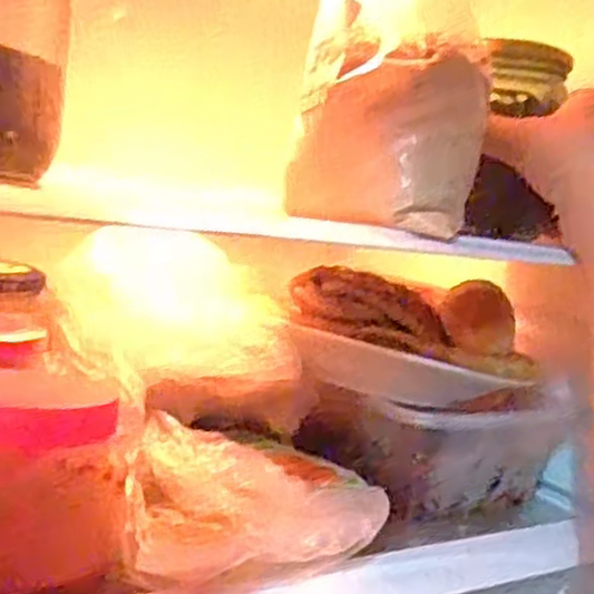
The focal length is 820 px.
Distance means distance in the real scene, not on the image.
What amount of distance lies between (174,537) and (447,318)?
0.217 metres

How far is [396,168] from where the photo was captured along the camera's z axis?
0.385m

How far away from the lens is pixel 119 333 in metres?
0.413

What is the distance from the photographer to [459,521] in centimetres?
48.2

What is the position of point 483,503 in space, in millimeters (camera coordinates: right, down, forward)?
(112, 124, 490)

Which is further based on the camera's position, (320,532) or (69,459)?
(320,532)

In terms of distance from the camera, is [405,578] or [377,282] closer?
[405,578]

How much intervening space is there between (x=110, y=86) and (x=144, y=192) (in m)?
0.197

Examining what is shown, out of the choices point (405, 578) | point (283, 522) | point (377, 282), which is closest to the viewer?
point (283, 522)

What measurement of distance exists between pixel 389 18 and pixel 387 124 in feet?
0.209

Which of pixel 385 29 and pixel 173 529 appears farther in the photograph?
pixel 385 29

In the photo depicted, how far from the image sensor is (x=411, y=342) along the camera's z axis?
44.2 cm

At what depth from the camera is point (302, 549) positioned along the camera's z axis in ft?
1.200

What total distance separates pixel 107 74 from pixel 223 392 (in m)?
0.372

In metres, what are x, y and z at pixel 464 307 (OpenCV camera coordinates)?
(0.098, 0.006, 0.479)

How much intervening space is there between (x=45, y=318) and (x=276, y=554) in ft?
0.582

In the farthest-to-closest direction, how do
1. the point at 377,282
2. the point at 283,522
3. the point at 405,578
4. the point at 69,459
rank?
the point at 377,282 → the point at 405,578 → the point at 283,522 → the point at 69,459

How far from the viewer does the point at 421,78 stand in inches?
14.89

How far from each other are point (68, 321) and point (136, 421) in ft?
0.238

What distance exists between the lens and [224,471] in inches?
13.41

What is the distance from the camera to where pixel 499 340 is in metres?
0.469

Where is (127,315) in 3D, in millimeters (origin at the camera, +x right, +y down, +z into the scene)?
(-86, 10, 420)

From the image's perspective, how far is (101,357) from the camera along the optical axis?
402 millimetres
